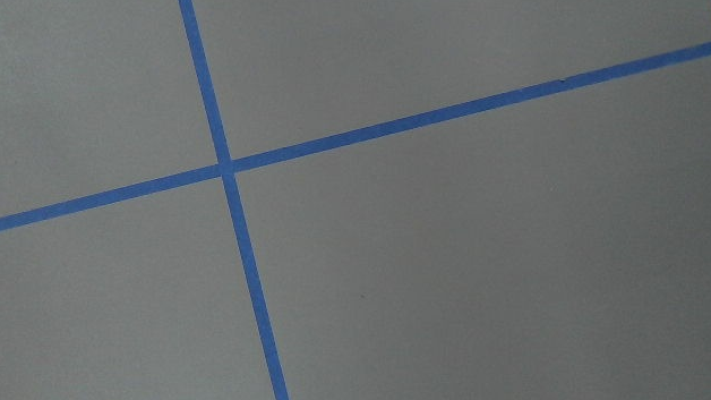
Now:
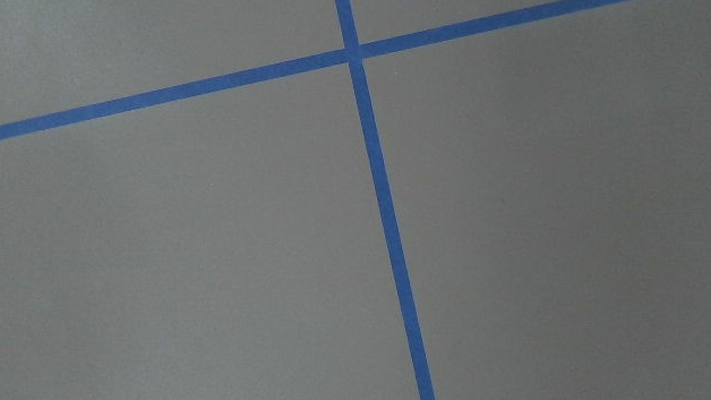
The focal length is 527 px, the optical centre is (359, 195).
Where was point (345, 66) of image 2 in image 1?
[219, 179]
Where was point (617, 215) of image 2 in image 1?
[463, 306]
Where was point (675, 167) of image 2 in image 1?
[512, 262]
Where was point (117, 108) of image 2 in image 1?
[15, 221]
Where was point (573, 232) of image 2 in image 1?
[425, 322]
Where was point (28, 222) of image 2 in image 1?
out of view
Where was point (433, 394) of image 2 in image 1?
out of view
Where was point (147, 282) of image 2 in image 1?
[47, 378]
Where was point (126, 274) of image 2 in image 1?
[27, 371]
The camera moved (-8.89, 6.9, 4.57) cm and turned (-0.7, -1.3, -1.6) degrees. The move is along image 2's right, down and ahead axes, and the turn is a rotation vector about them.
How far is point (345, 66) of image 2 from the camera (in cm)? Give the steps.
Same point in image 1: (219, 179)
Lens distortion: small
Corrected for the turn = (219, 179) rotated by (0.7, 1.3, 1.6) degrees = (232, 169)
Disparity in x = 232 - 345 = -113 px
Pixels from centre = 232 - 359 = -127 px
Depth = (focal length * move right - pixels from centre * move ahead) / disparity = (527 * (-8.89) - (-127) * 4.57) / (-113) = (-4685.03 - (-580.39)) / (-113) = -4104.64 / (-113) = 36.3 cm
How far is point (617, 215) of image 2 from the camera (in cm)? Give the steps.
Same point in image 1: (463, 306)
Lens distortion: small
Corrected for the turn = (463, 306) rotated by (0.7, 1.3, 1.6) degrees = (472, 303)
Disparity in x = 472 - 617 = -145 px
Pixels from centre = 472 - 359 = 113 px
Depth = (focal length * move right - pixels from centre * move ahead) / disparity = (527 * (-8.89) - 113 * 4.57) / (-145) = (-4685.03 - 516.41) / (-145) = -5201.44 / (-145) = 35.9 cm
